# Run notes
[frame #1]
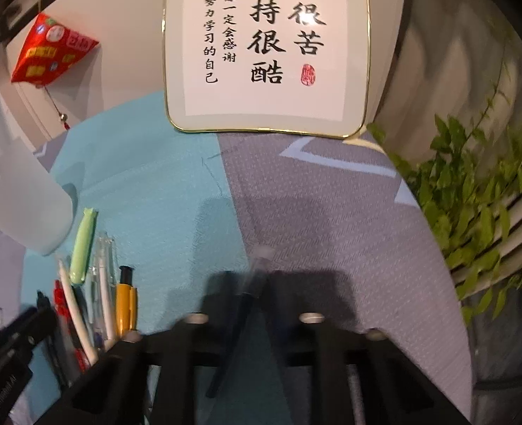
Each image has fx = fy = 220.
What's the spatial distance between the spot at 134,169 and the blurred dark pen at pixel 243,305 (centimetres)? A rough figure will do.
16
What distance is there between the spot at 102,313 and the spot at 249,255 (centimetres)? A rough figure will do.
11
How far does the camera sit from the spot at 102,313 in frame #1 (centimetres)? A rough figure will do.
10
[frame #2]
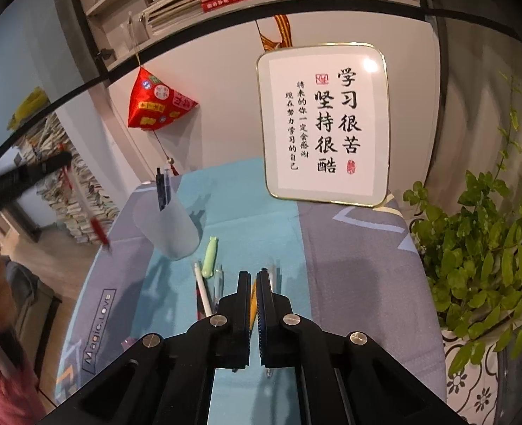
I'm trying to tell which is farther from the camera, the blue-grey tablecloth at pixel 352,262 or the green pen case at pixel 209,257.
green pen case
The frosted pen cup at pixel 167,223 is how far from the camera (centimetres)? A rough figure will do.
27
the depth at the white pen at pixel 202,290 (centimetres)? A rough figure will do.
25
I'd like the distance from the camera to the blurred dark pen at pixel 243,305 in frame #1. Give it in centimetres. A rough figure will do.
12
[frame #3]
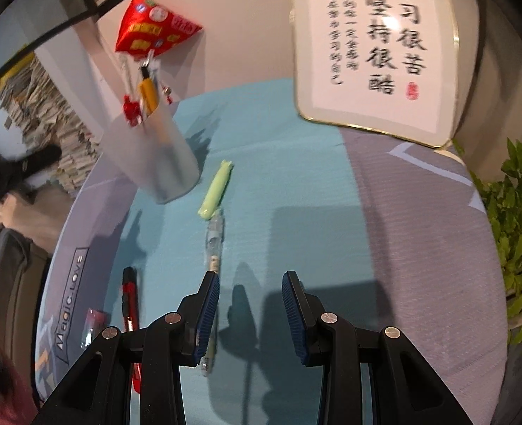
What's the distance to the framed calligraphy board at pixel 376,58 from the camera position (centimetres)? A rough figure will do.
16
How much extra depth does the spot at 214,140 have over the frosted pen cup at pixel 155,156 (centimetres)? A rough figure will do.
9
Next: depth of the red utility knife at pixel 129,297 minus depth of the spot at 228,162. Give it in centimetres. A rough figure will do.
-6
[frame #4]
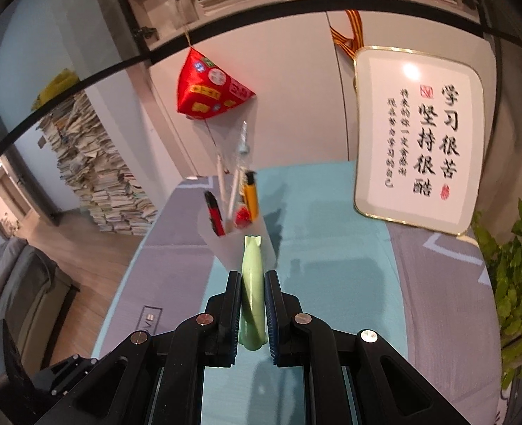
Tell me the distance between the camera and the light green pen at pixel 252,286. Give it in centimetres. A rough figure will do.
11
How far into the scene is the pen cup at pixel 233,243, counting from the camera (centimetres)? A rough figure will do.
21
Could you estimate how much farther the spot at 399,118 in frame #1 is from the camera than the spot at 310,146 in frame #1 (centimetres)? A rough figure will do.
42
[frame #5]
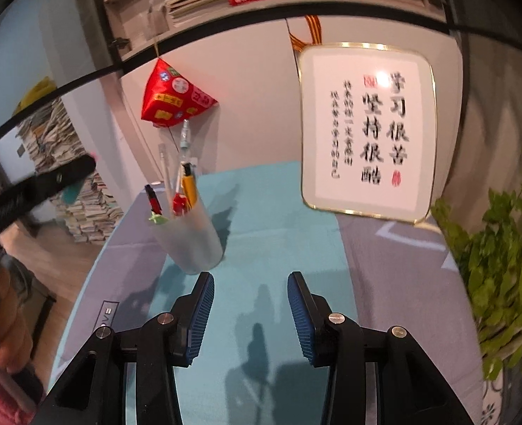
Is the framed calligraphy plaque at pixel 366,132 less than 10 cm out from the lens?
No
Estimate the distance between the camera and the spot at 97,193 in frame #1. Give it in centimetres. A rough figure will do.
17
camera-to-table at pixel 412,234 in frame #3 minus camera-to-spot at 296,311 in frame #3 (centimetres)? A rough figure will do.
6
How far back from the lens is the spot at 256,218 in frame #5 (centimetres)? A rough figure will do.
32
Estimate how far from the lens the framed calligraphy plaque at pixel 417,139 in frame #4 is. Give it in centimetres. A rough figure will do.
21
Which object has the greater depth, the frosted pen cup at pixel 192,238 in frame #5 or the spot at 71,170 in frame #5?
frosted pen cup at pixel 192,238 in frame #5
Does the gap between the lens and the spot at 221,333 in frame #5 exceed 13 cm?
Yes
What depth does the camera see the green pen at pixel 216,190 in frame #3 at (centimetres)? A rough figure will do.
20
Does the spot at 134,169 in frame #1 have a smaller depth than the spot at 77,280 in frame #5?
Yes
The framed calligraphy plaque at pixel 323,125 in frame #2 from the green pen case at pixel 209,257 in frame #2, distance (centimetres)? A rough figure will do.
25
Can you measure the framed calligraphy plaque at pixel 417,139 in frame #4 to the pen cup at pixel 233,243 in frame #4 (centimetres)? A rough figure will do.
26
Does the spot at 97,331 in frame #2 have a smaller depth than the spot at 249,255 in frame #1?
No
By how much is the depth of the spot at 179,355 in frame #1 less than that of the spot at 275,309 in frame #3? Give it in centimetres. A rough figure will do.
9
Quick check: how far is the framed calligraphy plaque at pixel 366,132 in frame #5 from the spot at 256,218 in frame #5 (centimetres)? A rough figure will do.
20
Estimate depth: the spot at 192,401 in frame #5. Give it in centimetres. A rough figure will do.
14
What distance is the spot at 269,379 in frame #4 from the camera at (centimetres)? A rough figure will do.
17
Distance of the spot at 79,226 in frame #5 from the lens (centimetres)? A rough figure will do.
111
